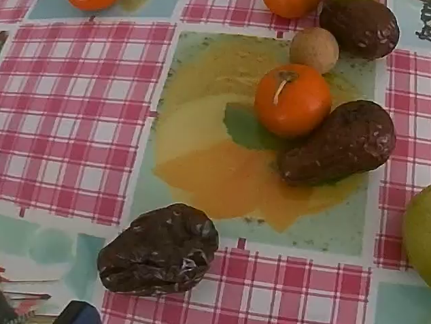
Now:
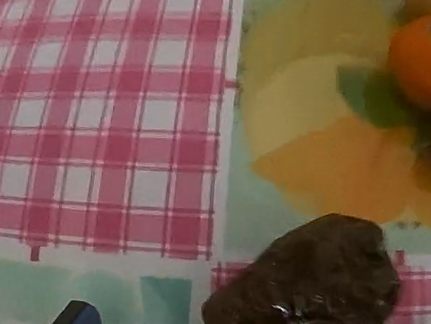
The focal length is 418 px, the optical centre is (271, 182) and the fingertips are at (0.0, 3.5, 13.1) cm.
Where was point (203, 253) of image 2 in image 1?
[115, 222]
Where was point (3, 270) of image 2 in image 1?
[1, 221]
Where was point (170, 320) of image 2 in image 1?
[90, 262]
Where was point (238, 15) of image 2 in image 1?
[168, 63]
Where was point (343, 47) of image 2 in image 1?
[236, 88]
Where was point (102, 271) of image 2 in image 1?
[57, 228]
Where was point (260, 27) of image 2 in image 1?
[181, 72]
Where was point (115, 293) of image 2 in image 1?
[62, 241]
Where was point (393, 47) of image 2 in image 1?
[258, 89]
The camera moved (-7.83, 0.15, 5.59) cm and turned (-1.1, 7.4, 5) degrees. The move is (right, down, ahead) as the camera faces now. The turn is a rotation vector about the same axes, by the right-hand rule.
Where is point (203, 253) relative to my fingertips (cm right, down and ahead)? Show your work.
Same point in image 1: (115, 222)
Lens distortion: too large to triangulate
Depth: about 12.8 cm
Right of the camera = (x - centre x) * depth / focal length = (203 - 271) * 12.8 / 418 = -2.1 cm
Down from the camera = (y - centre y) * depth / focal length = (253 - 182) * 12.8 / 418 = 2.2 cm
From the fingertips = (right, down, depth) - fingertips = (-2.1, 2.2, 12.8) - (0.0, 3.5, 13.1) = (-2.1, -1.3, -0.3) cm
Between the fingers? maybe
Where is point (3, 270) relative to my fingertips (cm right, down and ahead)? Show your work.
Same point in image 1: (1, 221)
Lens distortion: too large to triangulate
Depth: about 11.9 cm
Right of the camera: about -9.2 cm
Down from the camera: about 3.0 cm
From the fingertips = (right, down, depth) - fingertips = (-9.2, 3.0, 11.9) - (0.0, 3.5, 13.1) = (-9.2, -0.5, -1.2) cm
Between the fingers? no
